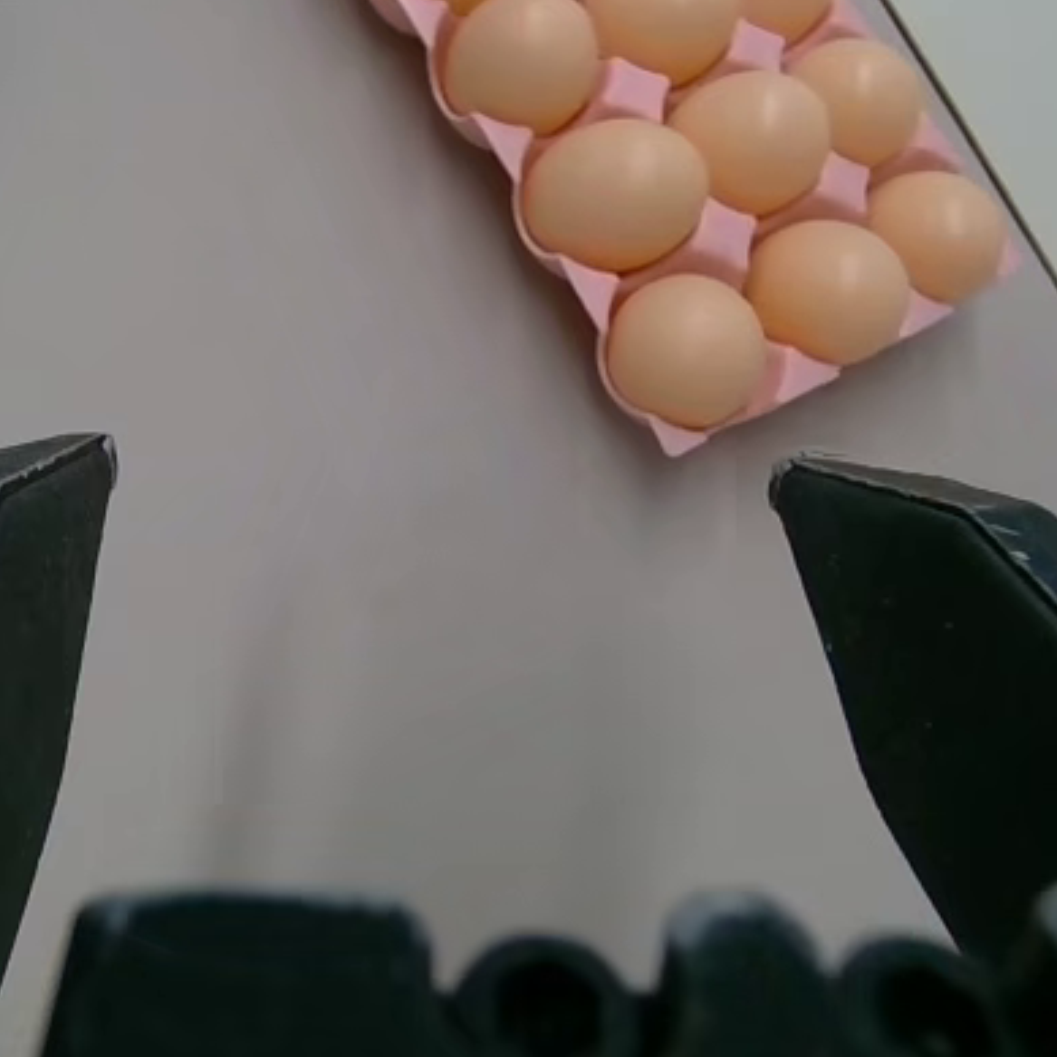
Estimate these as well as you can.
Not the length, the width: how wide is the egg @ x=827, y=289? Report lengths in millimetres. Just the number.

40

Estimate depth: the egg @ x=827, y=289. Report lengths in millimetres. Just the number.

274

